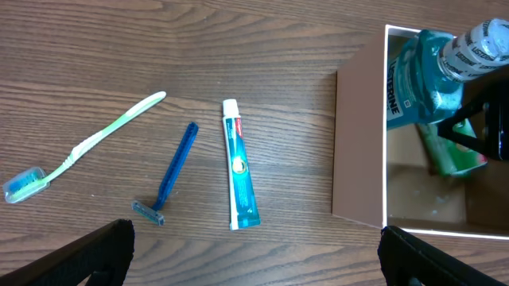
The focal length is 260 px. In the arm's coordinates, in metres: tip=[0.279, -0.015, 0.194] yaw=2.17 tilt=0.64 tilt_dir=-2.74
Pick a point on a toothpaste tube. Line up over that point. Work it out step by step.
Toothpaste tube: pixel (242, 207)
Spot straight below the gripper: (229, 203)
Offset right in the image ≈ 0.014 m
Offset up in the image ≈ -0.004 m
Image right, in the arm's axes = (cos(yaw), sin(yaw)) = (cos(2.17), sin(2.17)) = (-0.564, 0.826)
Image up, in the arm's axes = (-sin(yaw), cos(yaw)) = (-0.826, -0.564)
Move = offset right * image right + offset up * image up = 0.014 * (-0.564, 0.826) + (-0.004) * (-0.826, -0.564) = (-0.005, 0.014) m
Goal = tip + move = (0.279, -0.015) + (-0.005, 0.014) = (0.274, -0.001) m
Length of the move = sqrt((-0.005)^2 + 0.014^2) = 0.015 m
Lined up before moving (within 0.02 m)? 0.015 < 0.02, so yes
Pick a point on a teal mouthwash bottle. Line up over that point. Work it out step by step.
Teal mouthwash bottle: pixel (441, 60)
Spot straight below the gripper: (229, 203)
Offset right in the image ≈ 0.147 m
Offset up in the image ≈ 0.111 m
Image right, in the arm's axes = (cos(yaw), sin(yaw)) = (cos(2.17), sin(2.17)) = (-0.564, 0.826)
Image up, in the arm's axes = (-sin(yaw), cos(yaw)) = (-0.826, -0.564)
Move = offset right * image right + offset up * image up = 0.147 * (-0.564, 0.826) + 0.111 * (-0.826, -0.564) = (-0.175, 0.059) m
Goal = tip + move = (0.279, -0.015) + (-0.175, 0.059) = (0.104, 0.044) m
Length of the move = sqrt((-0.175)^2 + 0.059^2) = 0.185 m
Lined up before moving (within 0.02 m)? 0.185 >= 0.02, so no
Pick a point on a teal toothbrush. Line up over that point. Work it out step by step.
Teal toothbrush: pixel (29, 183)
Spot straight below the gripper: (229, 203)
Offset right in the image ≈ -0.202 m
Offset up in the image ≈ 0.019 m
Image right, in the arm's axes = (cos(yaw), sin(yaw)) = (cos(2.17), sin(2.17)) = (-0.564, 0.826)
Image up, in the arm's axes = (-sin(yaw), cos(yaw)) = (-0.826, -0.564)
Move = offset right * image right + offset up * image up = -0.202 * (-0.564, 0.826) + 0.019 * (-0.826, -0.564) = (0.098, -0.178) m
Goal = tip + move = (0.279, -0.015) + (0.098, -0.178) = (0.377, -0.193) m
Length of the move = sqrt(0.098^2 + (-0.178)^2) = 0.203 m
Lined up before moving (within 0.02 m)? 0.203 >= 0.02, so no
